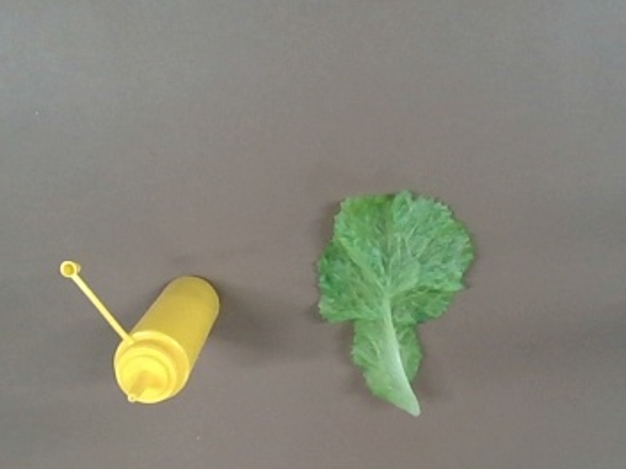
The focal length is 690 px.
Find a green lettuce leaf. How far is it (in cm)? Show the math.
Pixel: (395, 260)
Opposite edges: (359, 365), (418, 196)
Size in pixels = sqrt((418 - 359)**2 + (365 - 196)**2) = 179 px
True size ~ 13.9 cm
Distance = focal length * true size / size in pixels = 690 * 13.9 / 179 = 53.6 cm
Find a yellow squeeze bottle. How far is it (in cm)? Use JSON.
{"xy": [155, 357], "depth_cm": 41.4}
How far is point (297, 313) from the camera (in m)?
0.56
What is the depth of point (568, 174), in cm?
51.3
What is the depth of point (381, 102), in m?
0.50
